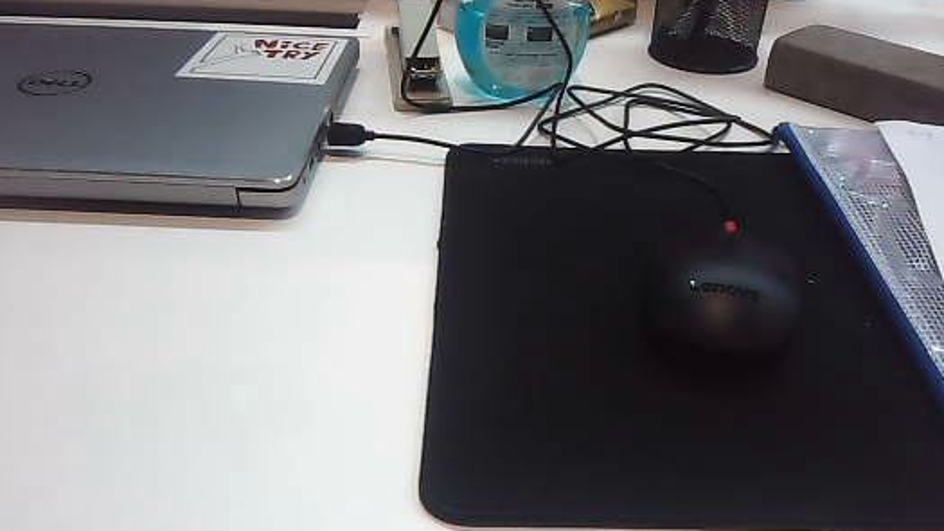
Picture this frame reflected across its vertical center line. On which side of the rounded dark mouse, right or left, does the laptop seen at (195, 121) land? Return JSON.
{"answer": "right"}
Suppose the camera were aimed squarely at the rounded dark mouse. Which way, right or left, should it pan to center the laptop? Return JSON.
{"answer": "left"}
If detections are sorted by top-left-origin y in ascending order, which comes first, the rounded dark mouse or the laptop? Return JSON.
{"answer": "the laptop"}
